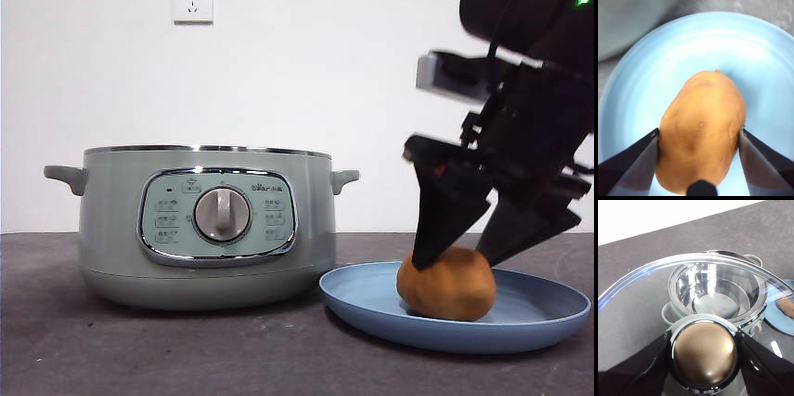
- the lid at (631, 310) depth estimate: 57 cm
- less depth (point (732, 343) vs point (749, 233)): point (732, 343)
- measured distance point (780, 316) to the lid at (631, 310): 44 cm
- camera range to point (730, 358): 10 cm
